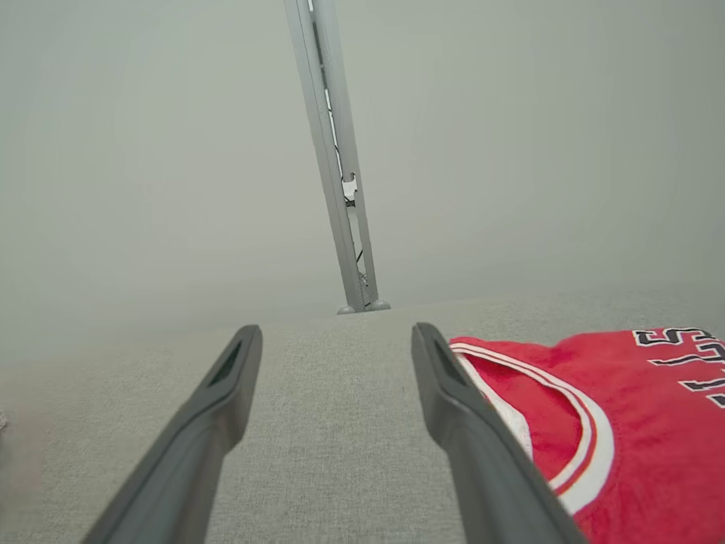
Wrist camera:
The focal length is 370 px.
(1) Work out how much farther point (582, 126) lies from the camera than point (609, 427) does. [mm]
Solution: around 416 mm
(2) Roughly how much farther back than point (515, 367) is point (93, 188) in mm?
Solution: around 406 mm
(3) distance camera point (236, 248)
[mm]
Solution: around 733 mm
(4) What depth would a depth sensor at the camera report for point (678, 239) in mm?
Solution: around 704 mm
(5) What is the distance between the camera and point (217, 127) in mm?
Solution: around 649 mm
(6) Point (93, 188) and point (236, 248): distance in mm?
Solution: around 306 mm
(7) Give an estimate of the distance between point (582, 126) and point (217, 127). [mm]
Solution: around 620 mm
